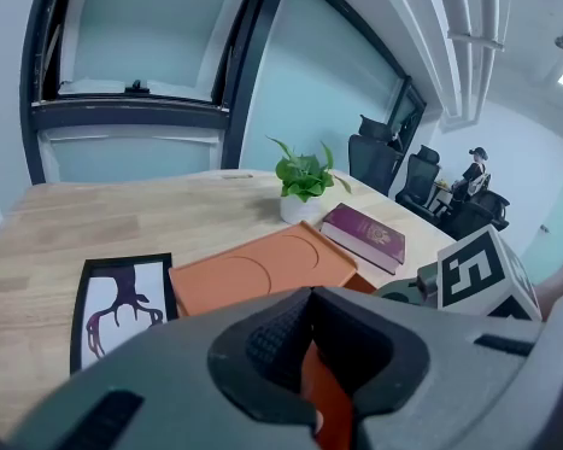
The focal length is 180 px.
Depth check: is the spot at pixel (363, 233) in front of the spot at pixel (256, 140) from the camera's point of view?
=> Yes
Order the spot at pixel (385, 79) and the spot at pixel (262, 98) by distance to the camera: which is closest?
=> spot at pixel (262, 98)
In this picture, how far from the camera is the spot at pixel (332, 305) in inches? Just the number.
=> 3.6
